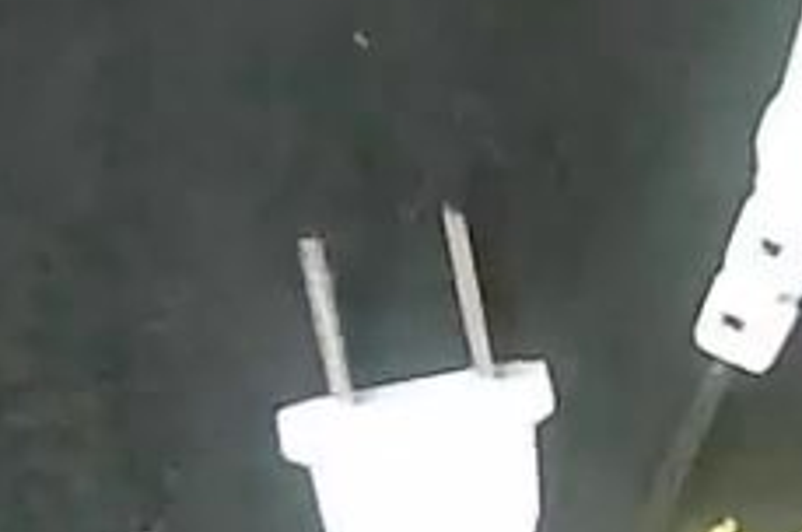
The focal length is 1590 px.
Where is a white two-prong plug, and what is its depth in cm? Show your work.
Pixel: (429, 463)
Edge pixels: (319, 502), (536, 513)
Size in the image = √((536 − 319)² + (513 − 502)²) = 217 px
Physical size ≈ 1.8 cm
Distance = focal length × physical size ÷ size in the image = 1590 × 1.8 ÷ 217 = 13.2 cm
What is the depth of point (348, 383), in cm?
13.5
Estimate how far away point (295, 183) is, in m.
0.134
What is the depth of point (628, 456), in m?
0.134
